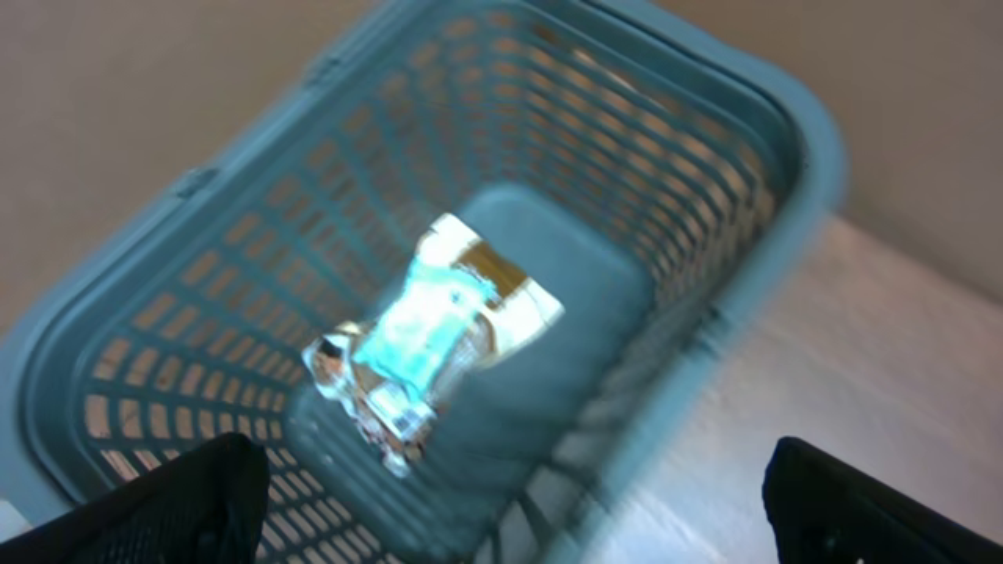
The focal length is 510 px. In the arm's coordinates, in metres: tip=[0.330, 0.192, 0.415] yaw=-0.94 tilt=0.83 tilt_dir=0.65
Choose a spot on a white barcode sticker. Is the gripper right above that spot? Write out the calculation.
White barcode sticker: at (401, 414)
Going straight down, the gripper lands at: (512, 479)
Offset right in the image ≈ -0.099 m
Offset up in the image ≈ 0.054 m
Image right, in the arm's axes = (cos(yaw), sin(yaw)) = (cos(-0.94), sin(-0.94)) = (0.590, -0.808)
Image up, in the arm's axes = (-sin(yaw), cos(yaw)) = (0.808, 0.590)
Move = offset right × image right + offset up × image up = -0.099 × (0.590, -0.808) + 0.054 × (0.808, 0.590) = (-0.015, 0.112) m
New position = tip + move = (0.330, 0.192) + (-0.015, 0.112) = (0.315, 0.304) m
Distance to move = √((-0.015)² + 0.112²) = 0.113 m
Lined up (within 0.02 m)? 0.113 ≥ 0.02, so no
